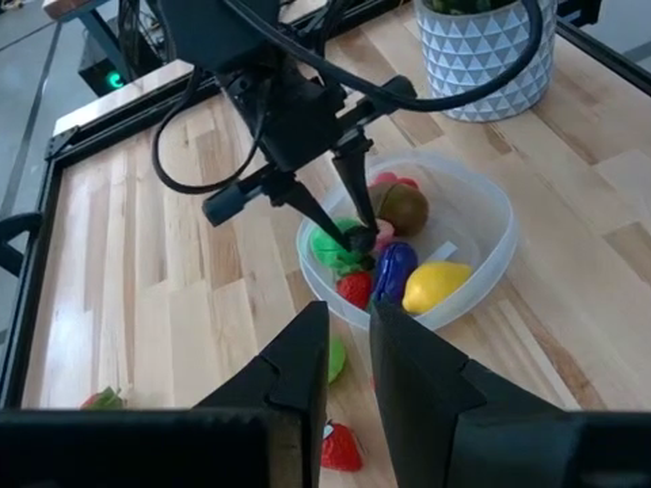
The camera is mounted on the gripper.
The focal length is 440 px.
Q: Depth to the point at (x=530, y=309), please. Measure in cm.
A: I'd say 34.7 centimetres.
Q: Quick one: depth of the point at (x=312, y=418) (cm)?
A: 6.4 centimetres.
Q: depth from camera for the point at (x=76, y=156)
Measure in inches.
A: About 27.8 inches.
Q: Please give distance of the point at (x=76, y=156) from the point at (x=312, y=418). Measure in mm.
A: Somewhere around 777 millimetres.
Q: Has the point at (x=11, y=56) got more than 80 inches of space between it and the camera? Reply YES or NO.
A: YES
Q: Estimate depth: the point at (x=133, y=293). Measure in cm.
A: Its depth is about 49.5 centimetres.
